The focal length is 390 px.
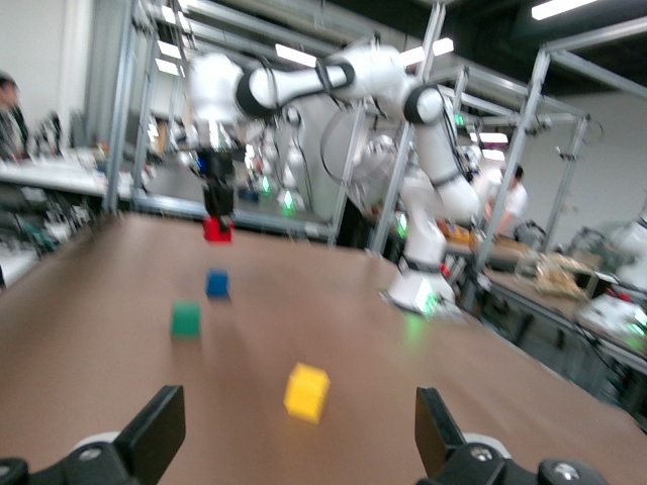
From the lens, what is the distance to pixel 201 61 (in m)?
0.750

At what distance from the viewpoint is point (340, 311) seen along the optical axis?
3.414 feet

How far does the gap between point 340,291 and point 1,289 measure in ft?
2.691

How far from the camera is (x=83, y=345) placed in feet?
2.057

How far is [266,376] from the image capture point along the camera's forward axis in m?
0.662

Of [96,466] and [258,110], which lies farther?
[258,110]

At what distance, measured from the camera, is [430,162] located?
103.6 cm

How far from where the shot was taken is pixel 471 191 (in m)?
1.089

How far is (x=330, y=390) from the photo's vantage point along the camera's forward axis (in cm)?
66.5

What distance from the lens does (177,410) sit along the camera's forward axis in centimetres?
14.4

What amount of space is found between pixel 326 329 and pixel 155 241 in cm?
71.0

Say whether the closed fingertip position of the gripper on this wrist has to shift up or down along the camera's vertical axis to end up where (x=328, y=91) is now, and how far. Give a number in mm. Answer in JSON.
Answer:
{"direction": "up", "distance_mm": 378}

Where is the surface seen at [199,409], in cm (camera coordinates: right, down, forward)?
(-17.7, 22.7, 54.3)

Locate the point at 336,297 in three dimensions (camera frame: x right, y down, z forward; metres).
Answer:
(0.028, 0.148, 1.147)

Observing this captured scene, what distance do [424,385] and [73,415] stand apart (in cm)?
57.5

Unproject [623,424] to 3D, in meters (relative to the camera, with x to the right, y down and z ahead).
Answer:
(0.596, 0.358, 0.782)

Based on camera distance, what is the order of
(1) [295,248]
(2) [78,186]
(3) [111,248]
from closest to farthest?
(3) [111,248], (1) [295,248], (2) [78,186]

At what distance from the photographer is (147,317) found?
0.767m

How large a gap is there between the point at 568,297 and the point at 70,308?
2032 mm

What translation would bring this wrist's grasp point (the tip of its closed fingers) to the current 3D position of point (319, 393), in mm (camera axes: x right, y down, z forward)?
(1, 153, 409)

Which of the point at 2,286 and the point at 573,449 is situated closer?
the point at 573,449

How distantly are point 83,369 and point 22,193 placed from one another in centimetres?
94.7

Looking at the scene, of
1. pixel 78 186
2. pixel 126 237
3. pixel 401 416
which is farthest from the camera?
pixel 78 186

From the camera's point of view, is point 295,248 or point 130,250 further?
point 295,248

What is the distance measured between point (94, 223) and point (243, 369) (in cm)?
96.5

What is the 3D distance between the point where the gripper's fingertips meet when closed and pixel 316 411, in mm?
455

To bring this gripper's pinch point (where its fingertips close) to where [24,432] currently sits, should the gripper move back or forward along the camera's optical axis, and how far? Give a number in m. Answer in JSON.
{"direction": "forward", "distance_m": 0.275}
